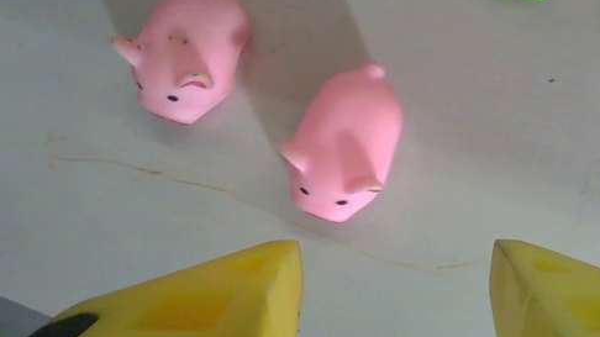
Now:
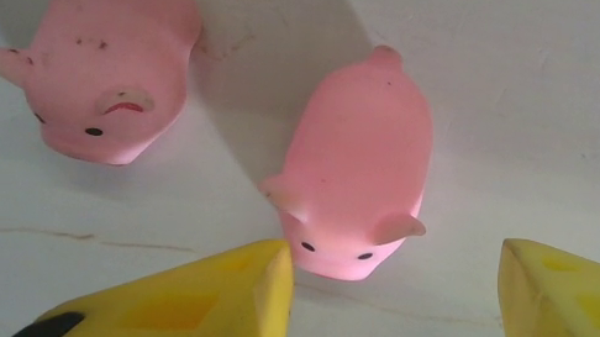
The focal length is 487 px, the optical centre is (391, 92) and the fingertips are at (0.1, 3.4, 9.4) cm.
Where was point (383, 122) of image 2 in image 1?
[364, 113]
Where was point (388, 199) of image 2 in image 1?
[362, 165]
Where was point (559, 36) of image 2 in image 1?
[512, 66]
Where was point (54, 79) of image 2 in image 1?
[152, 60]
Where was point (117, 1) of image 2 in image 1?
[197, 13]
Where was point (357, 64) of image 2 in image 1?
[351, 72]
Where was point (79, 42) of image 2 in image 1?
[170, 38]
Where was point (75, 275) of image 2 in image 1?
[146, 198]
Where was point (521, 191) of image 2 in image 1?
[468, 177]
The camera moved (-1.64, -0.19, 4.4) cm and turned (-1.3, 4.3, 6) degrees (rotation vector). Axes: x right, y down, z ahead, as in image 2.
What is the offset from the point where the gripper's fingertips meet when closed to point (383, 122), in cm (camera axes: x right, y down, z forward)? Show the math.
Match in image 1: (364, 113)
Lens distortion: small
With the camera's turn undone = (364, 113) rotated by (1.3, -4.3, -6) degrees = (329, 107)
Disparity in x = 329 - 383 = -54 px
Pixels from centre = 329 - 391 = -62 px
Depth = (focal length · move right - pixels from centre · move ahead) / disparity = (487 · (-1.64) - (-62) · 4.4) / (-54) = (-798.68 - (-272.8)) / (-54) = -525.88 / (-54) = 9.7 cm
Right of the camera = (x - centre x) · depth / focal length = (383 - 391) · 9.7 / 487 = -0.2 cm
Down from the camera = (y - centre y) · depth / focal length = (122 - 92) · 9.7 / 487 = 0.6 cm
From the fingertips = (right, down, depth) - fingertips = (-0.2, 0.6, 9.7) - (0.1, 3.4, 9.4) = (-0.3, -2.8, 0.3) cm
If I closed now, would that point be between the fingertips? no
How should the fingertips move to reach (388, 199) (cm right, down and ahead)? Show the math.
Match in image 1: (362, 165)
Lens distortion: small
With the camera's turn undone = (362, 165) rotated by (1.3, -4.3, -6) degrees = (333, 159)
Disparity in x = 333 - 388 = -55 px
Pixels from centre = 333 - 391 = -58 px
Depth = (focal length · move right - pixels from centre · move ahead) / disparity = (487 · (-1.64) - (-58) · 4.4) / (-55) = (-798.68 - (-255.2)) / (-55) = -543.48 / (-55) = 9.9 cm
Right of the camera = (x - centre x) · depth / focal length = (388 - 391) · 9.9 / 487 = -0.1 cm
Down from the camera = (y - centre y) · depth / focal length = (199 - 92) · 9.9 / 487 = 2.2 cm
From the fingertips = (right, down, depth) - fingertips = (-0.1, 2.2, 9.9) - (0.1, 3.4, 9.4) = (-0.2, -1.2, 0.5) cm
If I closed now, would that point be between the fingertips? maybe
